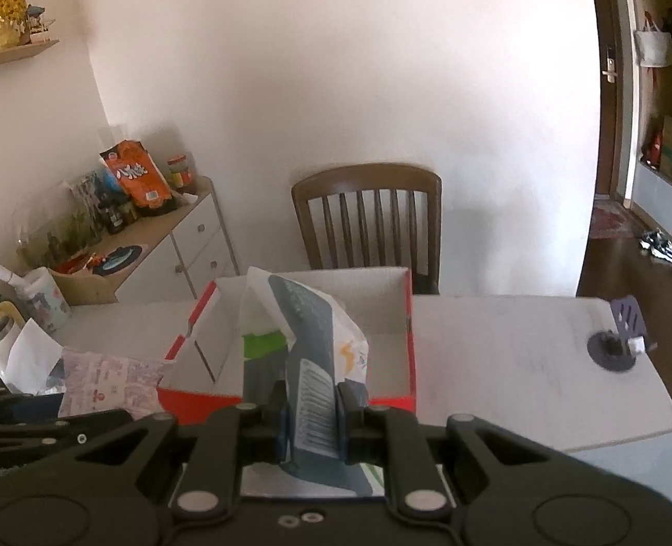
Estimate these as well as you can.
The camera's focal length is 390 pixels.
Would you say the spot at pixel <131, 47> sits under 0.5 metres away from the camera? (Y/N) N
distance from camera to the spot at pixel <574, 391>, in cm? 39.6 centimetres.
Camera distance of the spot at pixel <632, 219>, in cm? It's about 212.4 centimetres away.
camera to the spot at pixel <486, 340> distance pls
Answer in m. Somewhere near 0.495 metres.
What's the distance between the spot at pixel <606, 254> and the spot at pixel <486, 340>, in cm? Best guess: 204.5 centimetres.
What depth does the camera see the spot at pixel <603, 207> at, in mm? It's roughly 2304 millimetres from the lens.
